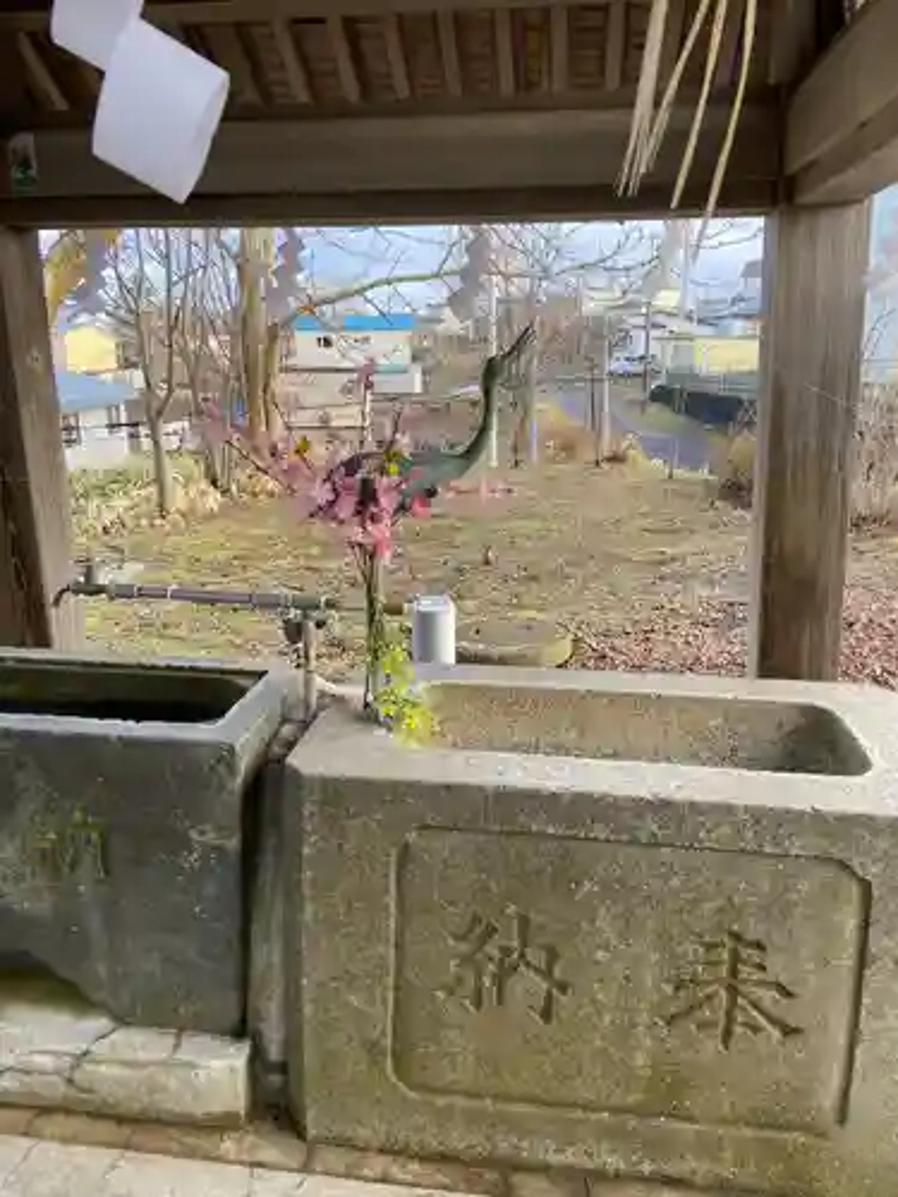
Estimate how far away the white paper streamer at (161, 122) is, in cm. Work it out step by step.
Edge pixels: (192, 50), (122, 172)
Physical span ≈ 19.1 cm
Apparent span = √((192 − 122)² + (172 − 50)²) = 141 px
Focal length ≈ 960 px
Distance from the camera = focal length × physical span / apparent span = 960 × 19.1 / 141 = 130.0 cm
